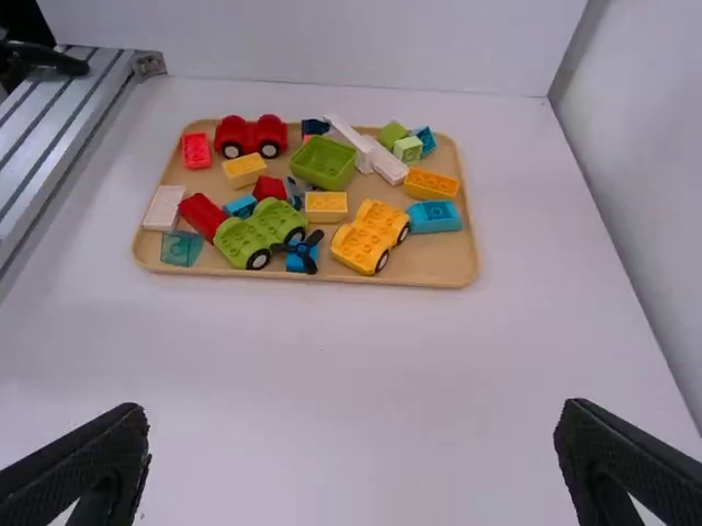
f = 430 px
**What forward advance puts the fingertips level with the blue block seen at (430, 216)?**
The blue block seen at (430, 216) lies ahead of the gripper tips, along the gripper axis, by 40.7 centimetres.

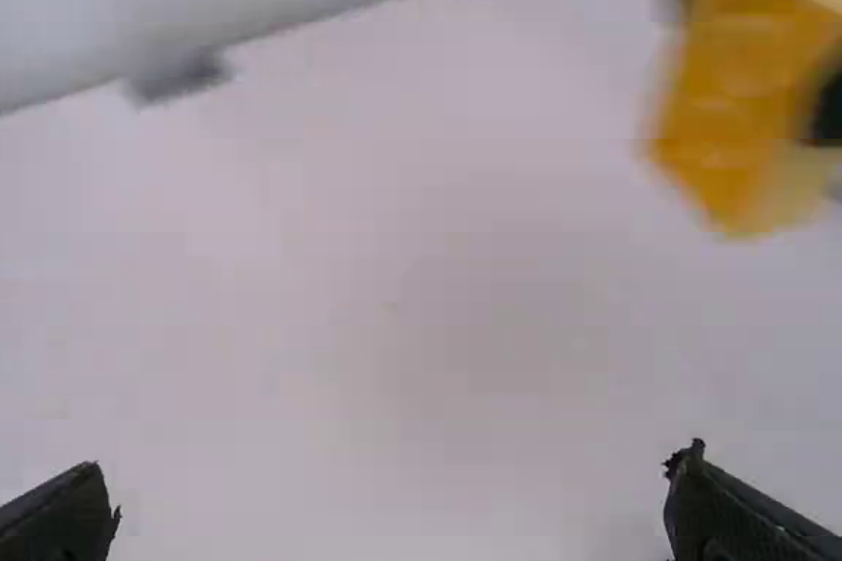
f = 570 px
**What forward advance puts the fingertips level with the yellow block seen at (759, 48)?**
The yellow block seen at (759, 48) lies ahead of the gripper tips, along the gripper axis, by 5.3 centimetres.

